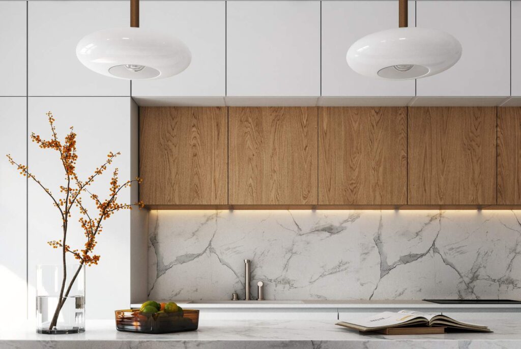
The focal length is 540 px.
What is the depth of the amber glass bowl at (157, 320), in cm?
179.8
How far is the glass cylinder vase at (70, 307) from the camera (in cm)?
177.6
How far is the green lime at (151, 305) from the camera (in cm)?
181.3
